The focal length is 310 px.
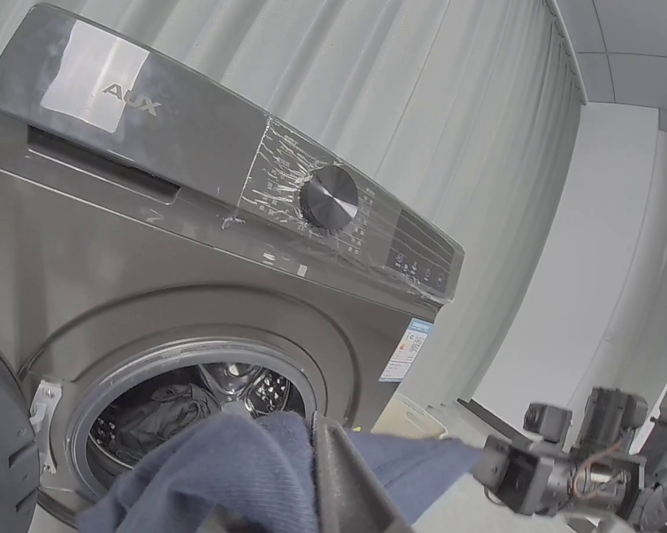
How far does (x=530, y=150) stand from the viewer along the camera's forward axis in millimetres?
1658

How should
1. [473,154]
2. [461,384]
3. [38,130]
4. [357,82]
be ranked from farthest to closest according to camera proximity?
1. [461,384]
2. [473,154]
3. [357,82]
4. [38,130]

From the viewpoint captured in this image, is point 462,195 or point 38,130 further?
point 462,195

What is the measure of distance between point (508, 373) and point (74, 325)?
107.38 inches

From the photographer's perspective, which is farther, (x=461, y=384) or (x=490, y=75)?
(x=461, y=384)

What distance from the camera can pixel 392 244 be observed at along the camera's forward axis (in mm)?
357

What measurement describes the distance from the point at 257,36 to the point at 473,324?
6.190 feet

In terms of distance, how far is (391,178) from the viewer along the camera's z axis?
1058 mm

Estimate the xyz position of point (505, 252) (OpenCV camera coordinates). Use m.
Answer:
(1.092, -0.083, 1.810)

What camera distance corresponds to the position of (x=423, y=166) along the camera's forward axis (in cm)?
113.3

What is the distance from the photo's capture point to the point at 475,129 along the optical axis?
126.2 centimetres

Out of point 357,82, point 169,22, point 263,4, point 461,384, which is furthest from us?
point 461,384

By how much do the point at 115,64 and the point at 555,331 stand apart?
9.093 ft

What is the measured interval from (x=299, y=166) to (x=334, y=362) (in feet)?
0.820

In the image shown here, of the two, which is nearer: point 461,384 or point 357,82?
point 357,82

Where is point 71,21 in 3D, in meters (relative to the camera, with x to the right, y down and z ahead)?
(-0.177, -0.172, 0.126)

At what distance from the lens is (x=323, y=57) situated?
77.0 cm

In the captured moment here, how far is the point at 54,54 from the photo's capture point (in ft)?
0.410

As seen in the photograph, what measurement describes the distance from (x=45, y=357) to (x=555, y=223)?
9.717 ft

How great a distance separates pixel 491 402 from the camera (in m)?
2.251

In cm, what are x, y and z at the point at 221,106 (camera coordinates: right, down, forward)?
(-8.6, -12.6, 21.0)

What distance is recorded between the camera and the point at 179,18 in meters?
0.516

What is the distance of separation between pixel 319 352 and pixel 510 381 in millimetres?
2475
